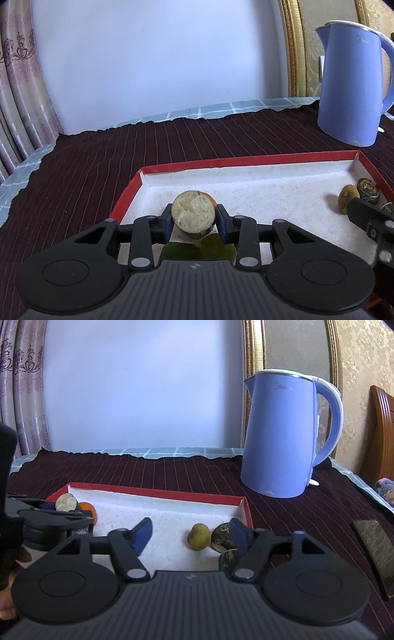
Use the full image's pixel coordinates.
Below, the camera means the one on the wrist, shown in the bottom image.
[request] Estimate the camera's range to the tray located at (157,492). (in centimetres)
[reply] Seen from the camera, the tray located at (157,492) lies at a depth of 27.6 centimetres.
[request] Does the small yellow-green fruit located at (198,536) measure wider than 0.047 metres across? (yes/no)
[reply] No
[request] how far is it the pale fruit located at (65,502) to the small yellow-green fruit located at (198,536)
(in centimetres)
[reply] Between the pale fruit located at (65,502) and the small yellow-green fruit located at (198,536), the distance is 17.3 centimetres.
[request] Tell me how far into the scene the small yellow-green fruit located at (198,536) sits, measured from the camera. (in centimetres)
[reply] The distance from the camera to the small yellow-green fruit located at (198,536) is 20.2 centimetres.
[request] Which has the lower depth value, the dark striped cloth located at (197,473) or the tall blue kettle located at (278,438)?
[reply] Comparing the dark striped cloth located at (197,473) with the tall blue kettle located at (278,438), the nearer to the camera is the tall blue kettle.
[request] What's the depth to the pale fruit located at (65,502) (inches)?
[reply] In camera coordinates, the pale fruit located at (65,502) has a depth of 7.7 inches.
